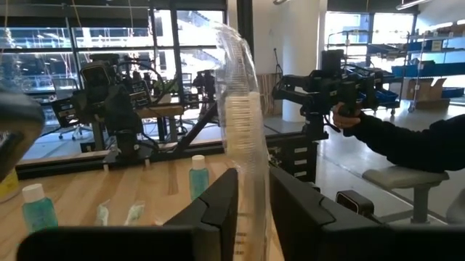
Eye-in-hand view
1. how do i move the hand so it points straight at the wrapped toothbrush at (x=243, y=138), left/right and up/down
Left: 0.2 inches and up: 0.6 inches
